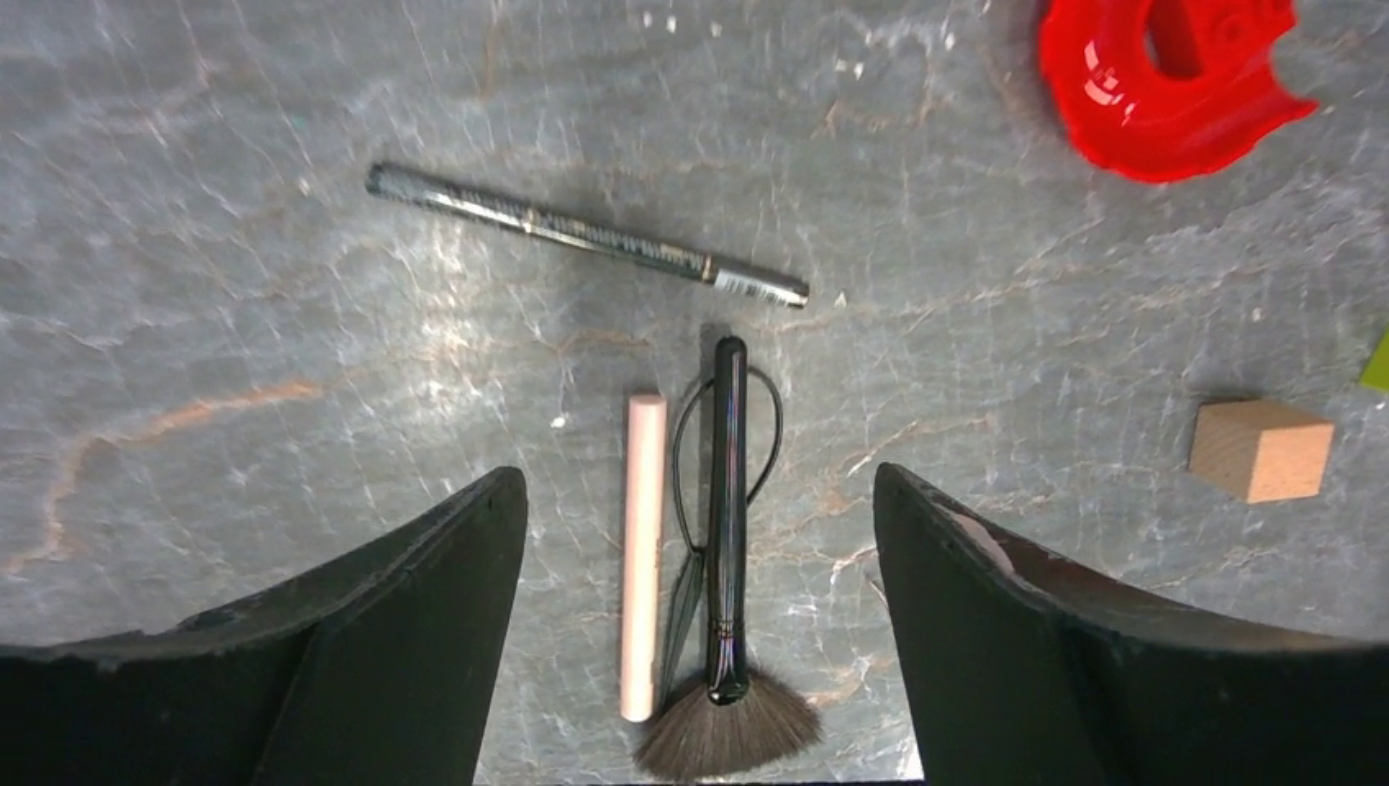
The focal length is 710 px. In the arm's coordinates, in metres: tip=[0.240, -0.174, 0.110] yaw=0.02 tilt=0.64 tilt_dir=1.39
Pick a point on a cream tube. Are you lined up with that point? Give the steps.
Cream tube: pixel (649, 405)
Going straight down, the gripper lands at: (656, 375)
Error right in the image ≈ -0.004 m
Error up in the image ≈ -0.008 m
Image right, in the arm's axes = (cos(yaw), sin(yaw)) = (cos(0.02), sin(0.02)) = (1.000, 0.020)
Image up, in the arm's axes = (-sin(yaw), cos(yaw)) = (-0.020, 1.000)
Move = error right * image right + error up * image up = -0.004 * (1.000, 0.020) + (-0.008) * (-0.020, 1.000) = (-0.004, -0.008) m
Target = tip + move = (0.240, -0.174) + (-0.004, -0.008) = (0.236, -0.182) m
Length of the move = sqrt((-0.004)^2 + (-0.008)^2) = 0.009 m
Lined up (within 0.02 m)? 0.009 < 0.02, so yes
